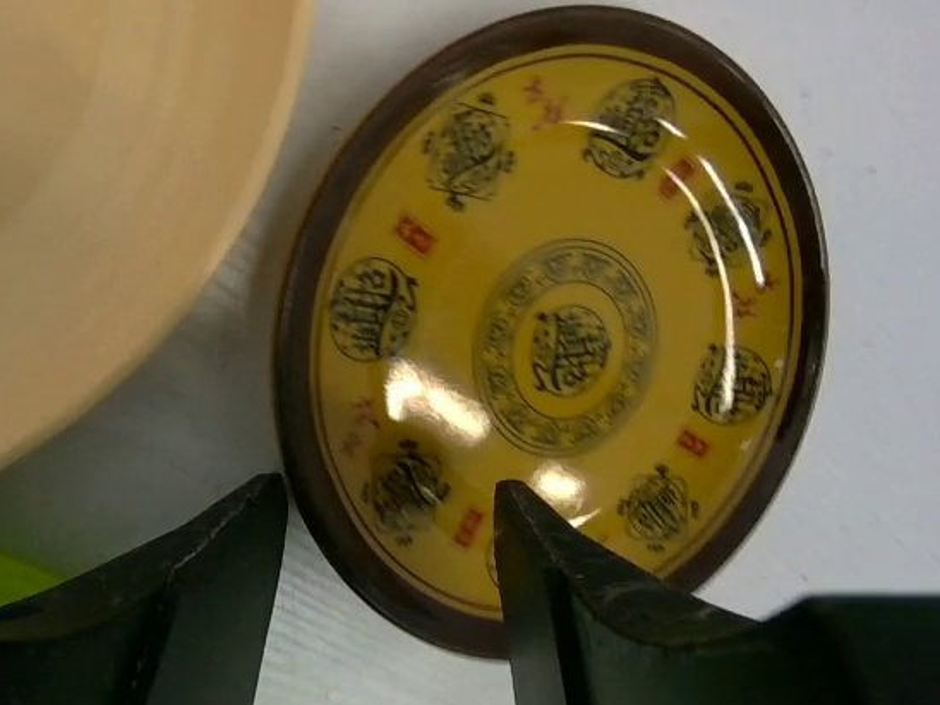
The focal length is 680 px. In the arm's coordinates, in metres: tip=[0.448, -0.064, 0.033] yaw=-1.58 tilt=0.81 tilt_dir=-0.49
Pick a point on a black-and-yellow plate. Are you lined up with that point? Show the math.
Black-and-yellow plate: pixel (553, 326)
Where the gripper would land, going straight down: (374, 485)
Offset right in the picture ≈ 0.046 m
Offset up in the picture ≈ 0.035 m
Picture right, in the arm's axes = (cos(yaw), sin(yaw)) = (cos(-1.58), sin(-1.58)) = (-0.009, -1.000)
Picture up, in the arm's axes = (-sin(yaw), cos(yaw)) = (1.000, -0.009)
Move = offset right · picture right + offset up · picture up = 0.046 · (-0.009, -1.000) + 0.035 · (1.000, -0.009) = (0.035, -0.046) m
New position = tip + move = (0.448, -0.064) + (0.035, -0.046) = (0.483, -0.110) m
Length of the move = √(0.035² + (-0.046)²) = 0.058 m
Lined up (within 0.02 m)? 0.058 ≥ 0.02, so no
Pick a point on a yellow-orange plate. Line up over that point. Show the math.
Yellow-orange plate: pixel (47, 223)
Where the gripper would land, going straight down: (374, 485)
Offset right in the picture ≈ -0.062 m
Offset up in the picture ≈ 0.056 m
Picture right, in the arm's axes = (cos(yaw), sin(yaw)) = (cos(-1.58), sin(-1.58)) = (-0.009, -1.000)
Picture up, in the arm's axes = (-sin(yaw), cos(yaw)) = (1.000, -0.009)
Move = offset right · picture right + offset up · picture up = -0.062 · (-0.009, -1.000) + 0.056 · (1.000, -0.009) = (0.057, 0.061) m
New position = tip + move = (0.448, -0.064) + (0.057, 0.061) = (0.505, -0.003) m
Length of the move = √(0.057² + 0.061²) = 0.083 m
Lined up already (within 0.02 m)? 0.083 ≥ 0.02, so no
